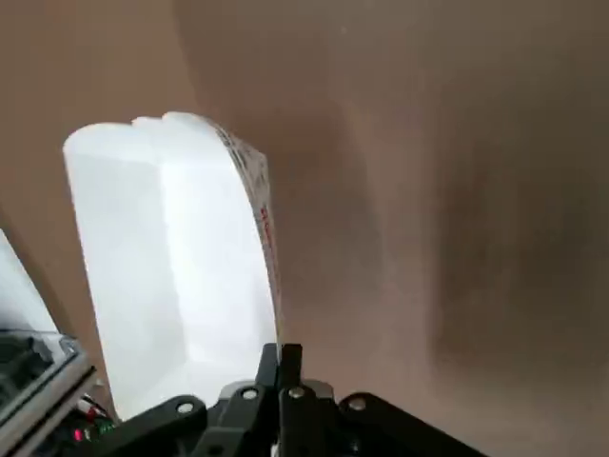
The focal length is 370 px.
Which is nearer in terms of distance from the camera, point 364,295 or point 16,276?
point 364,295

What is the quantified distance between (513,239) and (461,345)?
0.105 meters

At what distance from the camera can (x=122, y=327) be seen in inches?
7.44

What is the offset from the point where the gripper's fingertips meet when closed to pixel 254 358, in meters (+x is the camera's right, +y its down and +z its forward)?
(-0.019, 0.015, 0.044)

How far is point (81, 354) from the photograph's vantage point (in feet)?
1.491

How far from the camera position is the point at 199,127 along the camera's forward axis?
14.5cm

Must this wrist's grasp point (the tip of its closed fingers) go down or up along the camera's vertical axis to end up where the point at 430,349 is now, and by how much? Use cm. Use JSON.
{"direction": "down", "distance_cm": 4.9}

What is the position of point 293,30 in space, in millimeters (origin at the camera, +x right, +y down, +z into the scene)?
(-8, -127, 234)

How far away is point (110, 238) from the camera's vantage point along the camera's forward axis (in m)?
0.181

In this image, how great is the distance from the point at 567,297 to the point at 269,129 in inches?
9.75

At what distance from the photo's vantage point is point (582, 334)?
274 mm

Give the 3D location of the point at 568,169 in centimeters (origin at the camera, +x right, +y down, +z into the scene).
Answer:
(16.3, -3.7, 22.7)

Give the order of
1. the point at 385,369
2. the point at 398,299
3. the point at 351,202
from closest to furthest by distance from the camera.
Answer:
the point at 351,202, the point at 398,299, the point at 385,369

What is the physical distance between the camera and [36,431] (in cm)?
41.3

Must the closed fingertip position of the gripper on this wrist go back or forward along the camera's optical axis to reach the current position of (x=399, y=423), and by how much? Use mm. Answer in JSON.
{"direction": "back", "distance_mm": 62}

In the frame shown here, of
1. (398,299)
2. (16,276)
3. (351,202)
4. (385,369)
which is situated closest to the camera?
(351,202)

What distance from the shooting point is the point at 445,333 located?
0.307m

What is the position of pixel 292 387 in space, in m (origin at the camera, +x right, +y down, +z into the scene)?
(-0.004, 0.048, 0.112)

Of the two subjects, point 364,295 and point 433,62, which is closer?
point 433,62

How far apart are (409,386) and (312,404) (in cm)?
27.7

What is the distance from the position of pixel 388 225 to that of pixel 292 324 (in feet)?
0.452

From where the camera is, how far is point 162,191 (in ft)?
0.629

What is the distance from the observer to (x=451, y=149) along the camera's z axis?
241 mm

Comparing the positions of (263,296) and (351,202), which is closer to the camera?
(263,296)

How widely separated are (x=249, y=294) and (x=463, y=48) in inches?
7.34

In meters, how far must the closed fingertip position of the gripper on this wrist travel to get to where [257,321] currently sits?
0.042

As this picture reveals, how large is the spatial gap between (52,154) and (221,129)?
28.0cm
